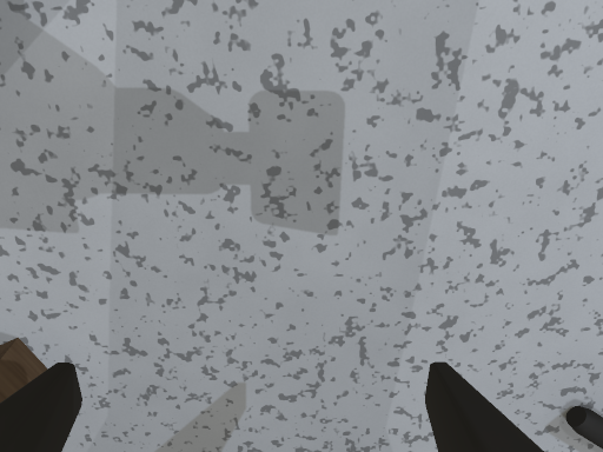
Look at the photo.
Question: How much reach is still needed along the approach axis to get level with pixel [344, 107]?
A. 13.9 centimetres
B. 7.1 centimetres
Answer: B.

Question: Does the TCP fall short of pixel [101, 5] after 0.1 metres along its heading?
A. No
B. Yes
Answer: A.

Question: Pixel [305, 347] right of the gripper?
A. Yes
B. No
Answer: A.

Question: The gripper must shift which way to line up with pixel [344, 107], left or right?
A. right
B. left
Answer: A.

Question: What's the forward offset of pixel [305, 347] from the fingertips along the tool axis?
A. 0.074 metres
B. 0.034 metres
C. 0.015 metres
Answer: A.

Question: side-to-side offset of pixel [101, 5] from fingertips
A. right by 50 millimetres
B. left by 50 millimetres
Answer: B.

